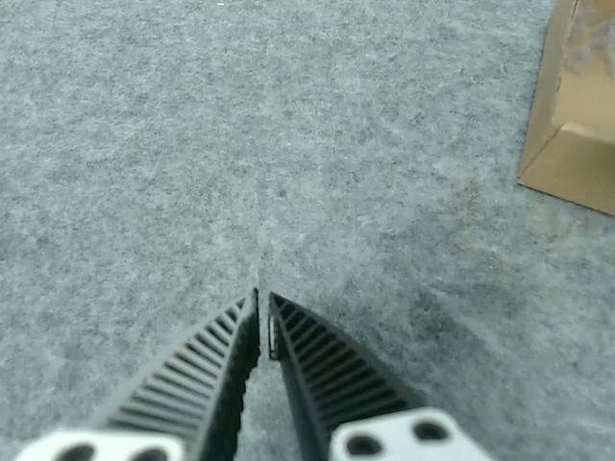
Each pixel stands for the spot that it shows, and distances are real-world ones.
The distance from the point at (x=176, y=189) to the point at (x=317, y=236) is 2.7 inches.
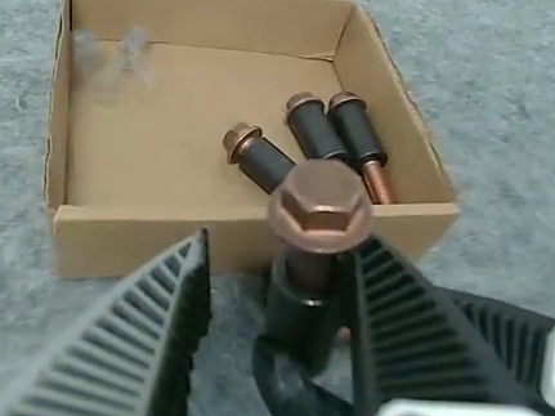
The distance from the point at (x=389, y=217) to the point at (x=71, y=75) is 6.8 inches.
